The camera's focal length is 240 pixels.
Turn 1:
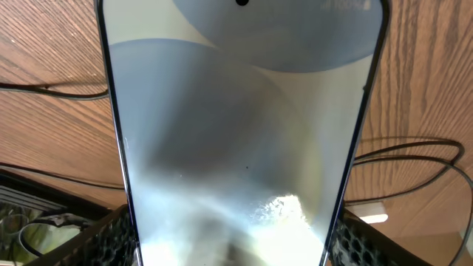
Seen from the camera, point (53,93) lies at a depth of 7.7 inches.
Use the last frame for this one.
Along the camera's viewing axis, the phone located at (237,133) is 2.9 inches out.
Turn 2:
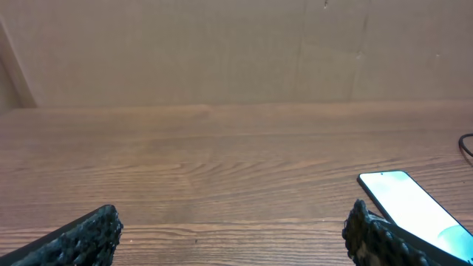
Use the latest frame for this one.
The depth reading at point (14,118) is 22.5 inches.
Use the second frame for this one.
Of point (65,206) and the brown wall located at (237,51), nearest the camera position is point (65,206).
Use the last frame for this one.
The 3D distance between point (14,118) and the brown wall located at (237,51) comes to 21.9 inches.
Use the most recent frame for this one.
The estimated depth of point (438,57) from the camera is 22.9 inches.
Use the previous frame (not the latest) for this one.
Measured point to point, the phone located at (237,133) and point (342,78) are 1.3 inches apart.
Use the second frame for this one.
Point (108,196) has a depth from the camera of 13.3 inches.
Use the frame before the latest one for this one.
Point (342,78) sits 2.6 inches from the camera.
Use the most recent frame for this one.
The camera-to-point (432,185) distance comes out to 13.8 inches.
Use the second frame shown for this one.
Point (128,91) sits 23.9 inches from the camera.
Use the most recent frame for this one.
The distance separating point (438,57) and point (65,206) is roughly 32.4 inches.
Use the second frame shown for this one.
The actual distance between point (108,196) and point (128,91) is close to 13.6 inches.
